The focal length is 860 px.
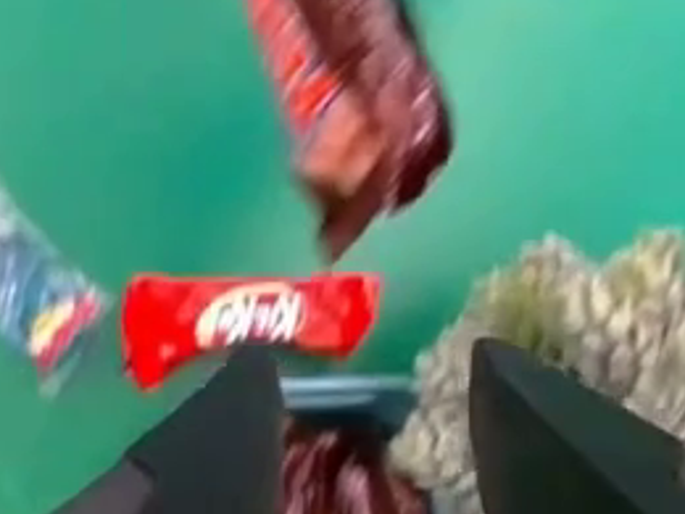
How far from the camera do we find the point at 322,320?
275mm

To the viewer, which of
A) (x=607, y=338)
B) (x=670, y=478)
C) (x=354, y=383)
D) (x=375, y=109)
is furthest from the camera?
(x=354, y=383)

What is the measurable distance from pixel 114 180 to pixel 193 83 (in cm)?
4.6

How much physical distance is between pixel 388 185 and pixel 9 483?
0.18 m

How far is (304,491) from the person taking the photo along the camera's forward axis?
0.27 meters

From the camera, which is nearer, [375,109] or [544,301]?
[375,109]

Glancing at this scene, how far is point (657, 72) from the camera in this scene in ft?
1.19

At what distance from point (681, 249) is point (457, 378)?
3.33 inches

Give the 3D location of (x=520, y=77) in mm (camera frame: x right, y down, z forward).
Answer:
(70, -71, 344)

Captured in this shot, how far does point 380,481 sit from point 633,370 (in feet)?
0.32

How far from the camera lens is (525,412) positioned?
0.281ft

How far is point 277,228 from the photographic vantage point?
302 millimetres

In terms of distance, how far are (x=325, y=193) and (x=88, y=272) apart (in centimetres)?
15.3

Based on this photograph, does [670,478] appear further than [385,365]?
No

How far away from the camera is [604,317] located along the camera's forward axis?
0.669ft

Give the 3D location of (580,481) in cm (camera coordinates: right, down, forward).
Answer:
(2.0, 1.9, 7.4)

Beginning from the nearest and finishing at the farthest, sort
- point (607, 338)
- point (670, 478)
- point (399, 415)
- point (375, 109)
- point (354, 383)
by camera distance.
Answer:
point (670, 478)
point (375, 109)
point (607, 338)
point (354, 383)
point (399, 415)

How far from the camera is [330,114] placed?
0.490 feet

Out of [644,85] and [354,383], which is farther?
[644,85]

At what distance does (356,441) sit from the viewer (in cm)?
27.1

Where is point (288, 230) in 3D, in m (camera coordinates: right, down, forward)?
(-0.020, -0.009, 0.303)

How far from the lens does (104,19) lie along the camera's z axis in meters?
0.30

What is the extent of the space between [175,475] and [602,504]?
0.04 meters
